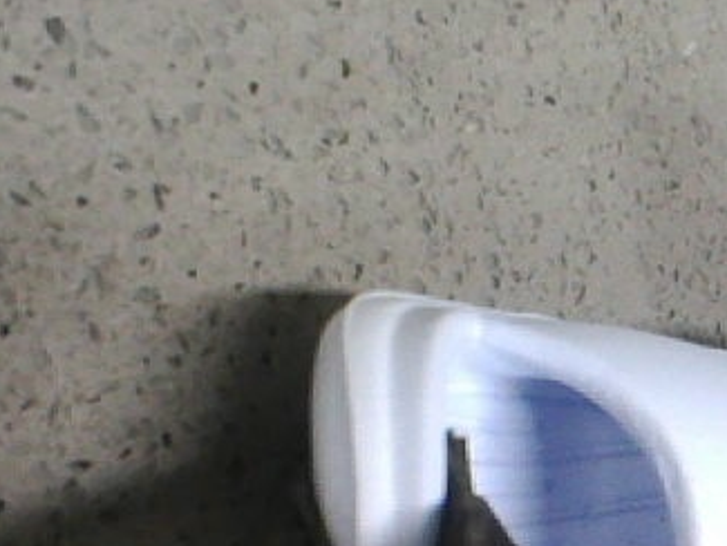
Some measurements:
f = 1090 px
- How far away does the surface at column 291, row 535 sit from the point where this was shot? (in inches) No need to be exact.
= 4
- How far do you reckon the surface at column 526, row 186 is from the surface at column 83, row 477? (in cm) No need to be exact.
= 10
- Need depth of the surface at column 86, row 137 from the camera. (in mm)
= 140
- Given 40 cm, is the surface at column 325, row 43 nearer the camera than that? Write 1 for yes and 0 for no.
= 1
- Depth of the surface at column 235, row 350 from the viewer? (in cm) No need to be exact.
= 15
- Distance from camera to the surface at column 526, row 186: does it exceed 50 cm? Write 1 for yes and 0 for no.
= 0
